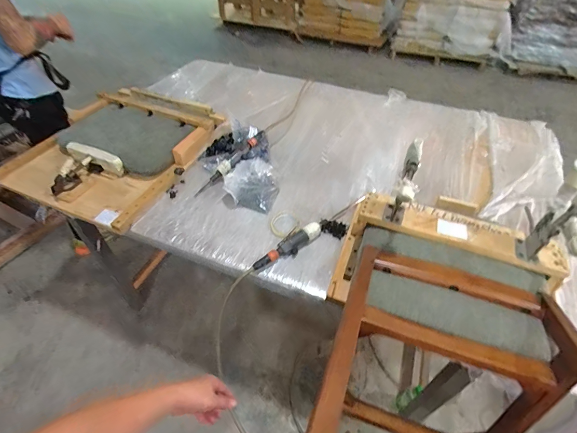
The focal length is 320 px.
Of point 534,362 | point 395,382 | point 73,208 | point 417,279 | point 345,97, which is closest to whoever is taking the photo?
point 534,362

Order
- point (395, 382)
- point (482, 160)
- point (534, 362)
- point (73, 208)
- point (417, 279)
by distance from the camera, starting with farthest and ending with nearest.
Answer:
point (395, 382) → point (482, 160) → point (73, 208) → point (417, 279) → point (534, 362)

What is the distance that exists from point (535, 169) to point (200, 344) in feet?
4.97

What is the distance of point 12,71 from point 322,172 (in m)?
1.10

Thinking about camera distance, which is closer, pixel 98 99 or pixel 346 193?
pixel 346 193

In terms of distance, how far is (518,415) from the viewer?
2.270 ft

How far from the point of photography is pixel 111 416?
17.05 inches

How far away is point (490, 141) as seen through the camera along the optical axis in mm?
1274

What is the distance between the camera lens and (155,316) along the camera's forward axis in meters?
1.51

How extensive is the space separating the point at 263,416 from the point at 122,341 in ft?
2.33

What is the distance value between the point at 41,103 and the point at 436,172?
1498mm

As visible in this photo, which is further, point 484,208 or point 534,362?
point 484,208

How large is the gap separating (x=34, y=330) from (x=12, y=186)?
80.0 cm

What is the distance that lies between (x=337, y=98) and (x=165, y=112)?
0.76 m

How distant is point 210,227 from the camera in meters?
0.96

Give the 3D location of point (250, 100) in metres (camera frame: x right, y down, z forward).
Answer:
(-0.178, -0.537, 1.499)

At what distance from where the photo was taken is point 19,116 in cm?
126.0

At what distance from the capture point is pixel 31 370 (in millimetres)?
1398

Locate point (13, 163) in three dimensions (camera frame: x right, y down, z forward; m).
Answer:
(-0.953, -0.182, 1.115)

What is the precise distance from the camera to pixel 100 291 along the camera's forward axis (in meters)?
1.61

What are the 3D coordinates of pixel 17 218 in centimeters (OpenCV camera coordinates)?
(-153.7, 1.3, 182.5)

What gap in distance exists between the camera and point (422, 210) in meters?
0.88

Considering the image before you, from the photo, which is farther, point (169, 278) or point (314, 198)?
point (169, 278)
